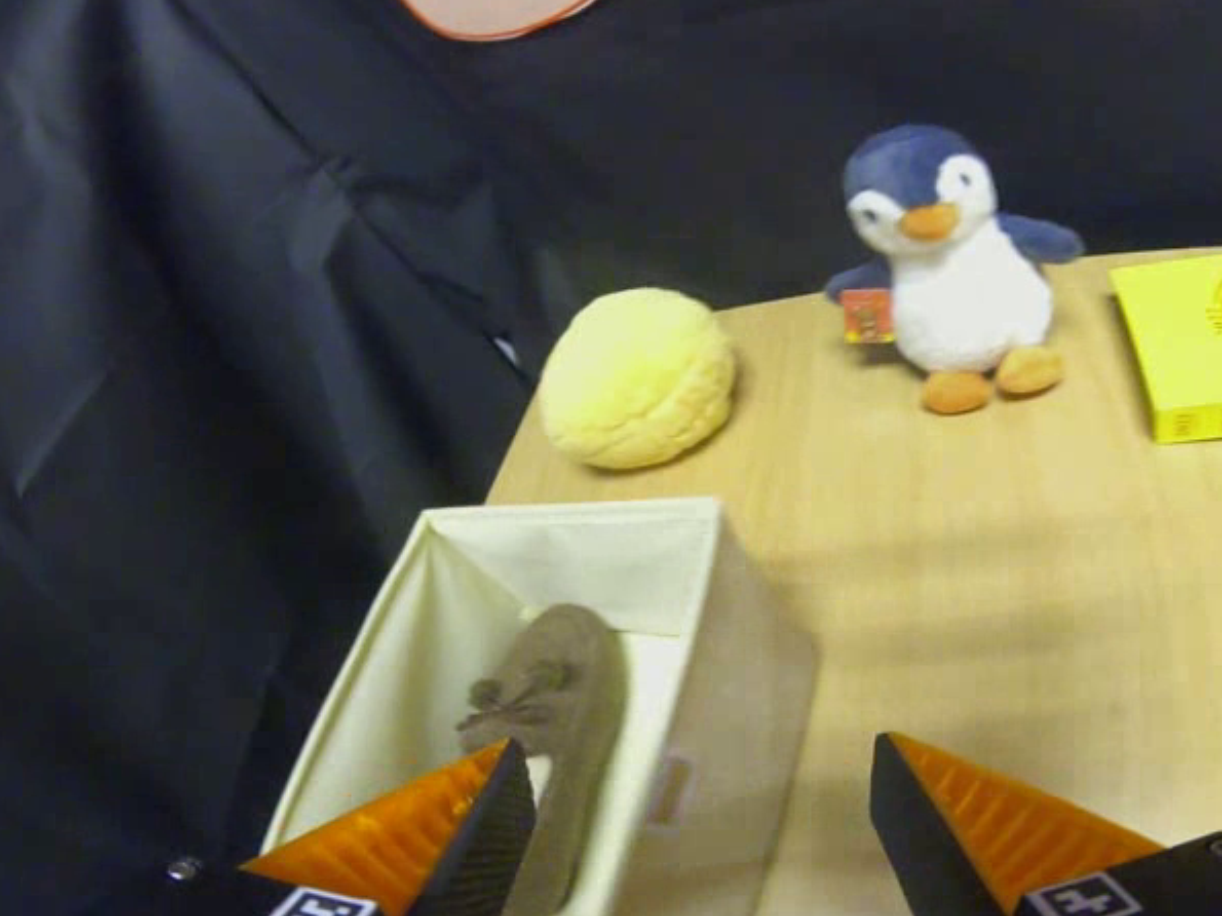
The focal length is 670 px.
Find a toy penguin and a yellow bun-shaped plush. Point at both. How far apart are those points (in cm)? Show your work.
Toy penguin: at (958, 274), depth ≈ 40.5 cm
Yellow bun-shaped plush: at (639, 372), depth ≈ 47.5 cm
Gap across the image ≈ 22.4 cm
Depth gap = 47.5 - 40.5 = 7.0 cm
Distance = sqrt(gap across the image^2 + depth gap^2) = sqrt(22.4^2 + 7.0^2) = 23.5 cm
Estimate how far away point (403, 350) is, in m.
0.872
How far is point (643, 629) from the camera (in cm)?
40.3
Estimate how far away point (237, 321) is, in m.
0.713
